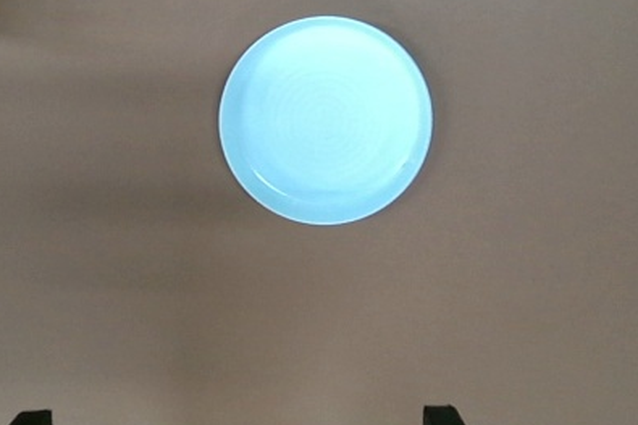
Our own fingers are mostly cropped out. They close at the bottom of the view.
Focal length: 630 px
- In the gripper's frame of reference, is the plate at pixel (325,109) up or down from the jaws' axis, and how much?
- Up by 87 mm.
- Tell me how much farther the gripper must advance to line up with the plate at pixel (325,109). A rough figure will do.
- 405 mm.
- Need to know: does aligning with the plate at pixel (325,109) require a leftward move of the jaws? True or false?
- False.
